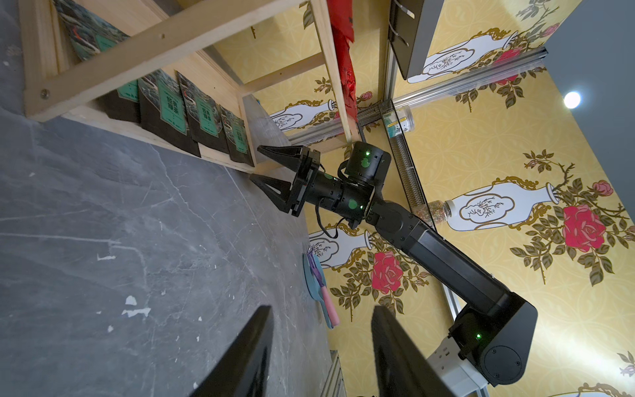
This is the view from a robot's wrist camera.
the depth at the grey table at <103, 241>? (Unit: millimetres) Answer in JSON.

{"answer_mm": 177}

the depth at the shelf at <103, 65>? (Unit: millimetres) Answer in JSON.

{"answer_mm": 135}

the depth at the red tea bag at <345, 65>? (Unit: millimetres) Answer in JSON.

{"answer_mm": 200}

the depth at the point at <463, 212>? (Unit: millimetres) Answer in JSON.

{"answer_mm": 742}

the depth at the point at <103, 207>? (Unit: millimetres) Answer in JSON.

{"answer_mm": 183}

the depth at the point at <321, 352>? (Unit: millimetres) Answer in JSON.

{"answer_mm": 597}

